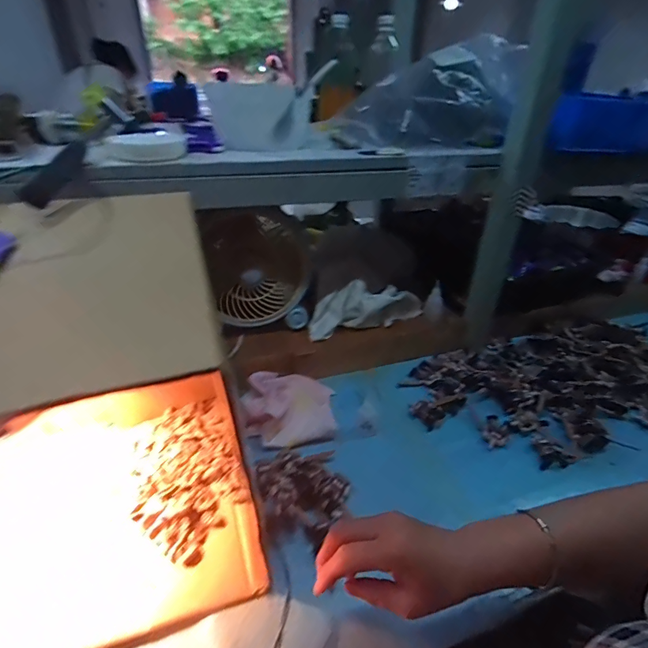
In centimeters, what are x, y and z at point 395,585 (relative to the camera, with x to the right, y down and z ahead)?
(5.7, 20.7, 30.8)

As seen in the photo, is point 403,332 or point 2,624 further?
point 403,332

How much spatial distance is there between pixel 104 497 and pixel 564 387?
0.72 m

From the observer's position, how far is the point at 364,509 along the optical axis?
0.53 m

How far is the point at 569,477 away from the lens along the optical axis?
537 mm

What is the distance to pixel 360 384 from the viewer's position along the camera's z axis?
0.70 meters

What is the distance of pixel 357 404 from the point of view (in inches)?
25.23

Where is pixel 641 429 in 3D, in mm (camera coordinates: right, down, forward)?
(510, 170, 616)

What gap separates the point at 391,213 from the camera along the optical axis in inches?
31.94

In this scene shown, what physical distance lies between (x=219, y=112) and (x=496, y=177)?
43.4cm

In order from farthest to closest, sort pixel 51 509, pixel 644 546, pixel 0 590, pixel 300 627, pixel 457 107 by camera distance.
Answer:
pixel 457 107 > pixel 51 509 > pixel 0 590 > pixel 300 627 > pixel 644 546

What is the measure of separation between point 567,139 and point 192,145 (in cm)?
67.3

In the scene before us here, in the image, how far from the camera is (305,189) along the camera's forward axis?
3.066 feet

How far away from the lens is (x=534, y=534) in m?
0.33

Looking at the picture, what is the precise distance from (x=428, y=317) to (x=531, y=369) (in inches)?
8.28

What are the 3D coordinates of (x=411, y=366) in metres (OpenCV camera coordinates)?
(0.165, 0.081, 0.736)

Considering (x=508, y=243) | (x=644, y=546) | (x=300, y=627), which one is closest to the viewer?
(x=644, y=546)

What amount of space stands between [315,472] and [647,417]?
56.4 centimetres

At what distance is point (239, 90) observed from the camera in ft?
1.87

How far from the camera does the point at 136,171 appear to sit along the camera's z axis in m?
0.51

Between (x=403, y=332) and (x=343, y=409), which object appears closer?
(x=343, y=409)

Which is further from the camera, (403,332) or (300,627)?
(403,332)

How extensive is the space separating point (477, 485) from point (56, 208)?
0.59 m
